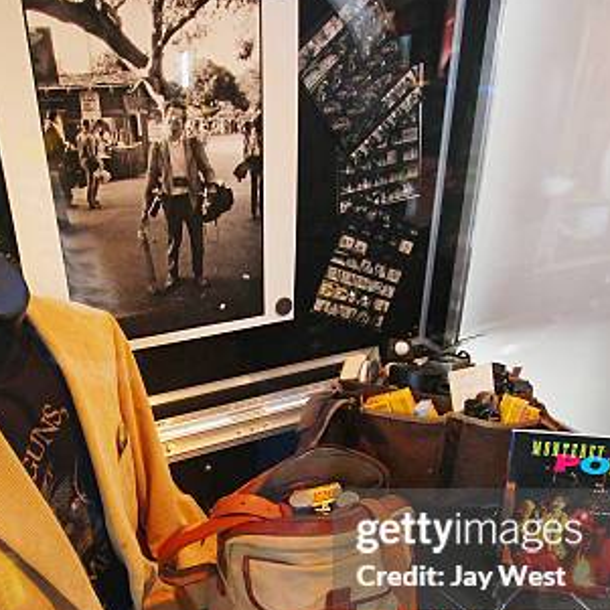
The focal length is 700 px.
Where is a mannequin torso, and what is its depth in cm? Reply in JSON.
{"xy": [17, 396], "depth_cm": 73.7}
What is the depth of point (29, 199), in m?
0.90
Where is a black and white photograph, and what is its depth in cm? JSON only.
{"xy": [150, 142], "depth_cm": 94.4}
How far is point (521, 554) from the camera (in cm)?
93.1
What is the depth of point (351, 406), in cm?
98.3
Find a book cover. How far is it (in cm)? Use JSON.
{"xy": [572, 507], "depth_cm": 89.4}
